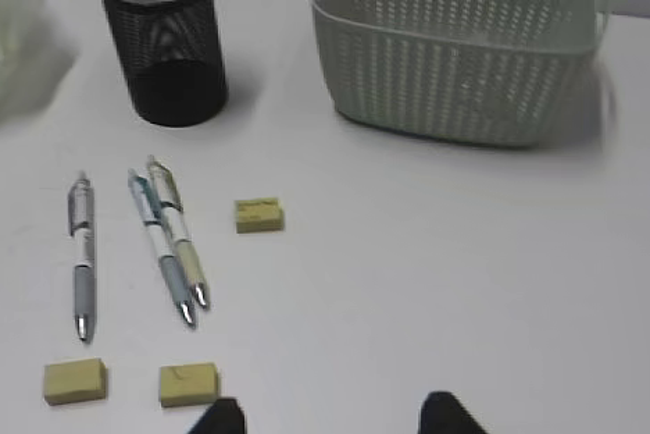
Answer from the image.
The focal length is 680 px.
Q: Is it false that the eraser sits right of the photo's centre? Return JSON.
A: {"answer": "yes"}
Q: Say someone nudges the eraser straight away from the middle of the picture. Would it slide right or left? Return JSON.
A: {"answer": "left"}
